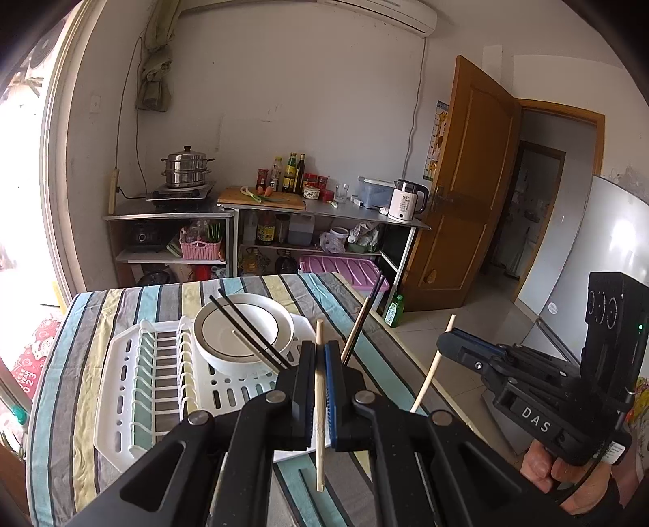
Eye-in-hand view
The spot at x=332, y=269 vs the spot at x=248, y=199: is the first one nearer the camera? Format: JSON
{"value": false}
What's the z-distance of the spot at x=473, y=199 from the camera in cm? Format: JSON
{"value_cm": 147}
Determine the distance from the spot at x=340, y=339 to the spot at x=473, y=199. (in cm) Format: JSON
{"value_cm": 160}
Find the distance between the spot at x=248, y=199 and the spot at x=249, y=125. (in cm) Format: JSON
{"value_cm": 60}
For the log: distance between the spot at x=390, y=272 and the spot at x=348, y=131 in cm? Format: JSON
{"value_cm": 101}
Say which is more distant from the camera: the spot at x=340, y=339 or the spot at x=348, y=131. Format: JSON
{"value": "spot at x=348, y=131"}
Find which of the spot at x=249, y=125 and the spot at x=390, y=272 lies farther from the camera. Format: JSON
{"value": "spot at x=390, y=272"}
